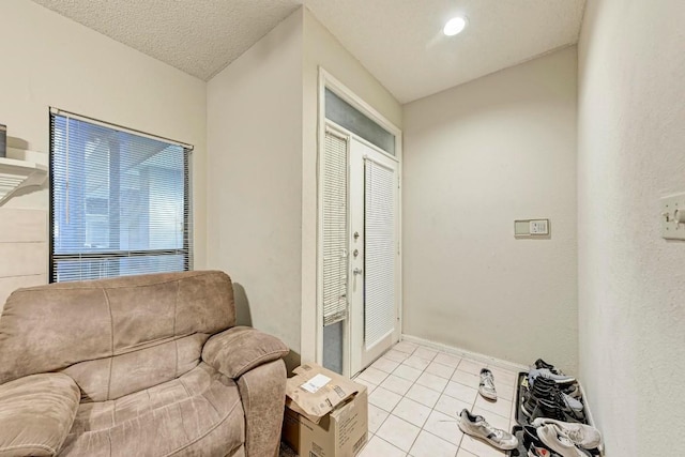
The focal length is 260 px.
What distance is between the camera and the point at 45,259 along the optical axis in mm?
1646

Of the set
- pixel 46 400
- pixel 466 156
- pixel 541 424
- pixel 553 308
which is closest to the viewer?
pixel 46 400

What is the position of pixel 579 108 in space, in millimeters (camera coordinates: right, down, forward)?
(1758, -889, 1924)

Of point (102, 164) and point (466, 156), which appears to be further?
point (466, 156)

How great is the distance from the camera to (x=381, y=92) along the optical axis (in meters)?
2.54

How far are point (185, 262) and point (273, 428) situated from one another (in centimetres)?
170

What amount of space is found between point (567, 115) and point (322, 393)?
2.67 m

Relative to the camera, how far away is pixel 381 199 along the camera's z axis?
2543mm

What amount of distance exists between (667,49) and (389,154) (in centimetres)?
203

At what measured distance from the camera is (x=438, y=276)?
2656 mm

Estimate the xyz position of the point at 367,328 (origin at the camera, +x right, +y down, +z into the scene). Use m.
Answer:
(0.22, 0.89, 2.32)

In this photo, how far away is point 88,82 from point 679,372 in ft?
10.5

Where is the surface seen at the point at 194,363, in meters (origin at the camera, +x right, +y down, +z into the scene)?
(-0.89, 0.81, 1.55)

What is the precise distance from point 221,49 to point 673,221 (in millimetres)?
2699

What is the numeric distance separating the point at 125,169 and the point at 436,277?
289cm

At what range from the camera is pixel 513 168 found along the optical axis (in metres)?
2.27

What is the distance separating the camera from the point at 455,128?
2557mm

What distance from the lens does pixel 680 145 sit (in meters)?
0.65

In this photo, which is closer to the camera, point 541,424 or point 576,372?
point 541,424

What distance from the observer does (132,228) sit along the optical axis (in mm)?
2053

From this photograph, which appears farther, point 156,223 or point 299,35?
point 156,223

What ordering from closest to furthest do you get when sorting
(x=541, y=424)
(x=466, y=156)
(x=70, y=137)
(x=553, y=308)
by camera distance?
(x=541, y=424) < (x=70, y=137) < (x=553, y=308) < (x=466, y=156)

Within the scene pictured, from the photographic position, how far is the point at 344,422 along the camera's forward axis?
132 centimetres
